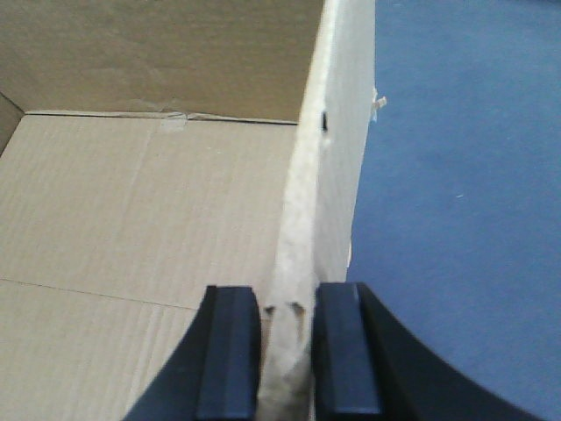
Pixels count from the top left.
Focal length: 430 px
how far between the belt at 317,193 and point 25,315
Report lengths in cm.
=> 28.1
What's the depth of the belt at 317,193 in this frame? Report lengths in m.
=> 0.106
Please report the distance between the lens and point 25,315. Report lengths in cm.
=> 30.2
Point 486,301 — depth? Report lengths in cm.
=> 47.7
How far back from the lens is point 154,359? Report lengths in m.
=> 0.272
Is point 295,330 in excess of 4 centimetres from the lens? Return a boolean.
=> true
